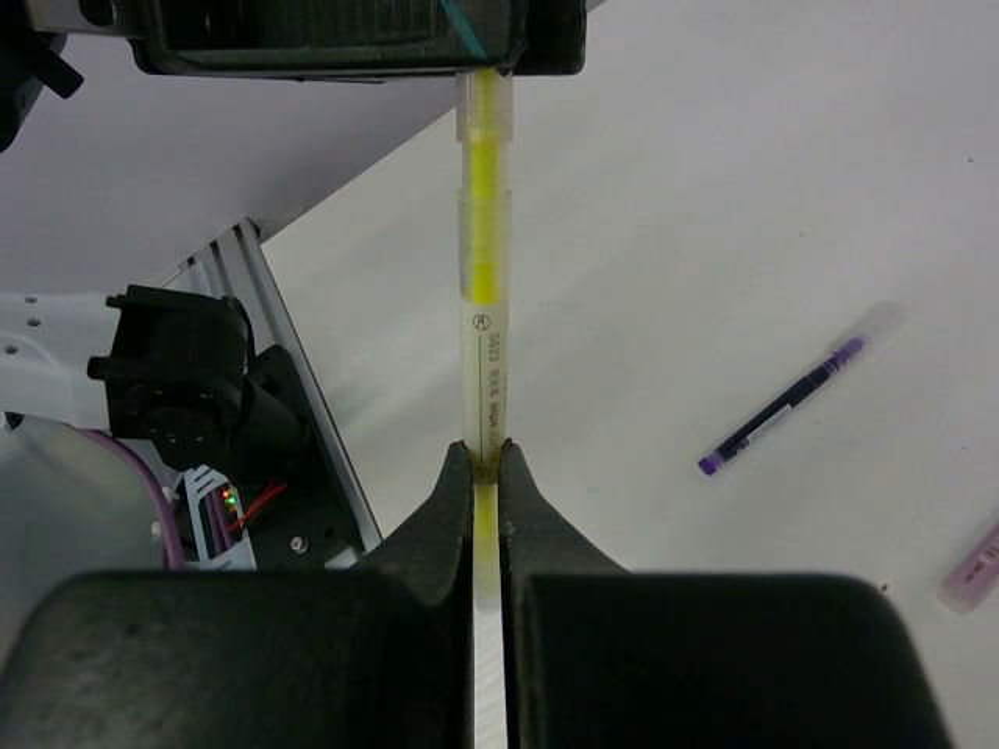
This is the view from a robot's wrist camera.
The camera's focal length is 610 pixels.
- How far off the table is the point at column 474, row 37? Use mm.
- About 284 millimeters.
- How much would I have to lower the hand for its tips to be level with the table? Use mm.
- About 201 millimeters.
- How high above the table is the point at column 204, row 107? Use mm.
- About 108 millimeters.
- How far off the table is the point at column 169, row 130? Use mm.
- About 109 millimeters.
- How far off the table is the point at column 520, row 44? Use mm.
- About 281 millimeters.
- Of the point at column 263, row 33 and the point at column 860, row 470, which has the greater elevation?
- The point at column 263, row 33.
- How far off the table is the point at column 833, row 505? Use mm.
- About 0 millimeters.
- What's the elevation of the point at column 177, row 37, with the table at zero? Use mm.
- About 293 millimeters.
